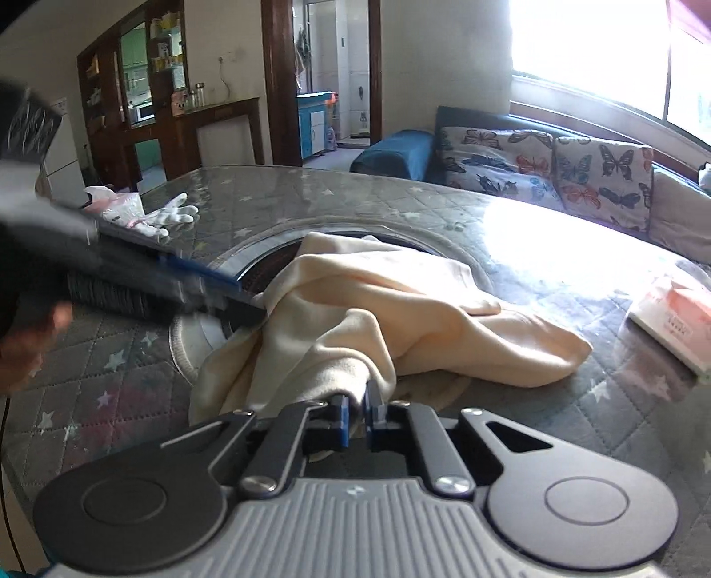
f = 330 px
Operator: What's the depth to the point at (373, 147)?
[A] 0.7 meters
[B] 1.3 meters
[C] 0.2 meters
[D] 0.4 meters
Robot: B
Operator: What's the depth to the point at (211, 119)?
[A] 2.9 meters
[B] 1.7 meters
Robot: B
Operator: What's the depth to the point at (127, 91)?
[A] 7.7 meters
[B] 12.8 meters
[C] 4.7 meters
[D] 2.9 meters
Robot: D
